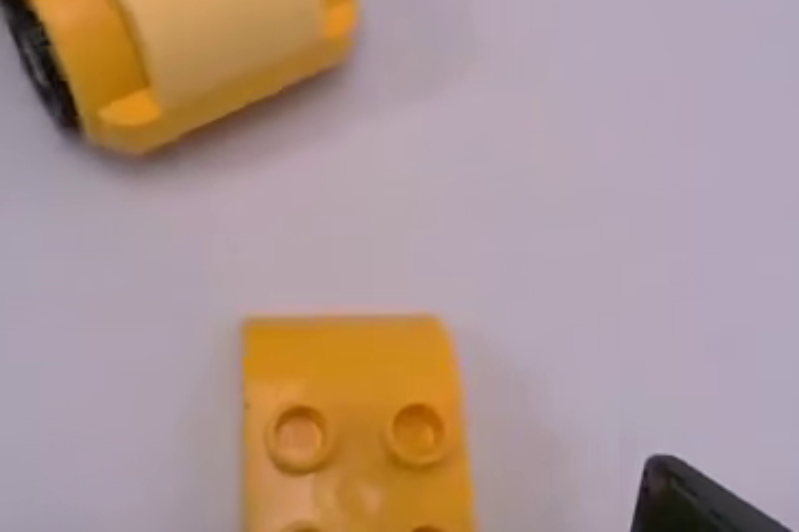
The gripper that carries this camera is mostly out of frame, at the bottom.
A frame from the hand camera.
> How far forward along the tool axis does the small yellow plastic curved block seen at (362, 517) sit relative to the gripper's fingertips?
0.4 inches.
